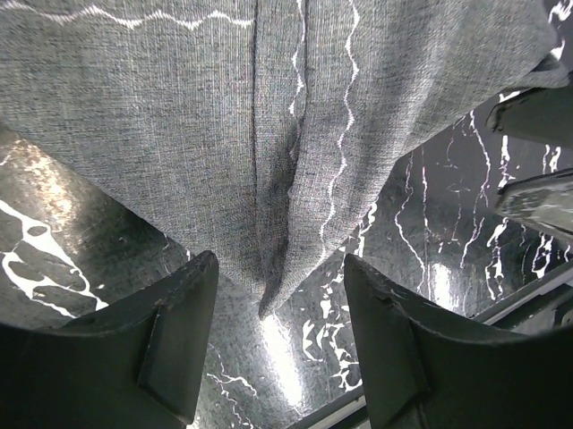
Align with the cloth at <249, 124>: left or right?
Left.
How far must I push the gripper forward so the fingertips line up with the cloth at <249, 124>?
58 mm.
